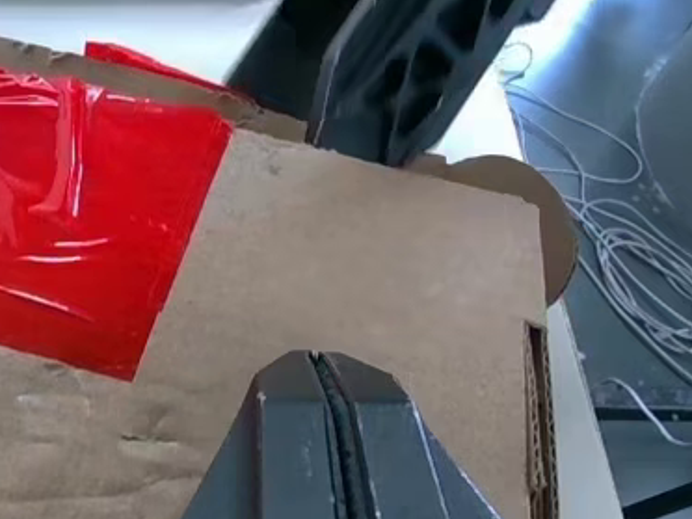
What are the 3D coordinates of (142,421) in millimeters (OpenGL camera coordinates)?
(-28, -22, -95)

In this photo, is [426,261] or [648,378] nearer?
[426,261]

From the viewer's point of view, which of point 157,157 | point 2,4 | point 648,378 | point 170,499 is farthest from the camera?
point 648,378

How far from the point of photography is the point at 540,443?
0.373 feet

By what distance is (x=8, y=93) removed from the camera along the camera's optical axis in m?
0.129

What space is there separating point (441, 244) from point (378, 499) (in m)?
0.072

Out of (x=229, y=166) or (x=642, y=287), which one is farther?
(x=642, y=287)

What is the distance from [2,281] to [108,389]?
0.083 feet

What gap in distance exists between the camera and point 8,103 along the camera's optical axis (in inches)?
5.04

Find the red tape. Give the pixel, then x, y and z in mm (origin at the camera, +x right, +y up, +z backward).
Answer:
(34, 214), at (-50, 7, -114)

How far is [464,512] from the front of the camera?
6.6cm

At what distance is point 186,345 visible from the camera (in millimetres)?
106

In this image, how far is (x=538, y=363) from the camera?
12.2 centimetres

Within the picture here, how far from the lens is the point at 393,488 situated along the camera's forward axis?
6.6cm

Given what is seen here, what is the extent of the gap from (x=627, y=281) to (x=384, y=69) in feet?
3.573

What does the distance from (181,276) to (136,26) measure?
0.153m

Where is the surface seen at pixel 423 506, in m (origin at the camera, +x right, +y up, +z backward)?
(0.007, -0.022, -0.065)

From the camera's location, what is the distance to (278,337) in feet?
0.361
